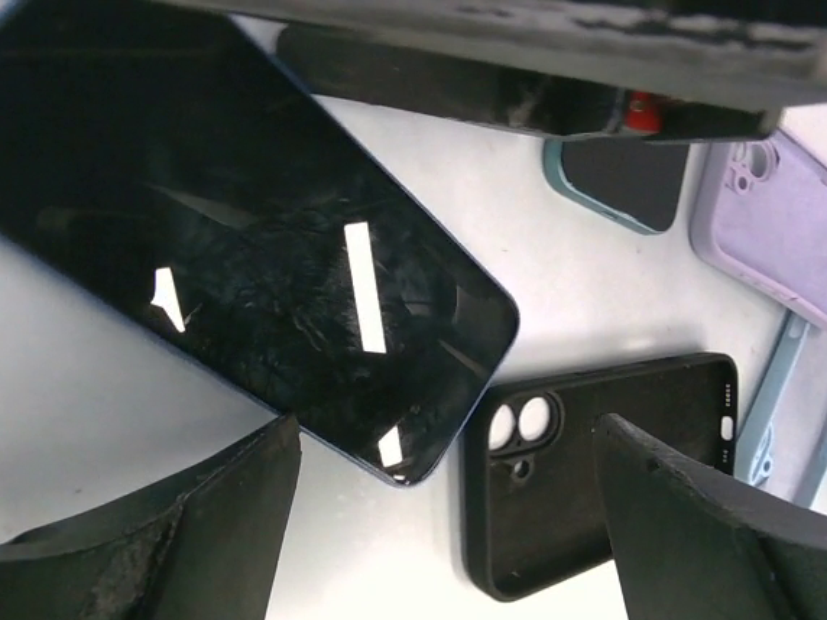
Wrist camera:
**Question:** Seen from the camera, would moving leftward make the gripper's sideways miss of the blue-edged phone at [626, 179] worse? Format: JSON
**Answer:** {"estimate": "yes"}

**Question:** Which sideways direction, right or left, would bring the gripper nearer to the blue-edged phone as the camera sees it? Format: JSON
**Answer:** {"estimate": "right"}

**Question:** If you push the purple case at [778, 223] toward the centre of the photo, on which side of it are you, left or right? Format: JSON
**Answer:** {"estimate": "right"}

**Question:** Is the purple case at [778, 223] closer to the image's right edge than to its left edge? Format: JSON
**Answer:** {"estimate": "yes"}

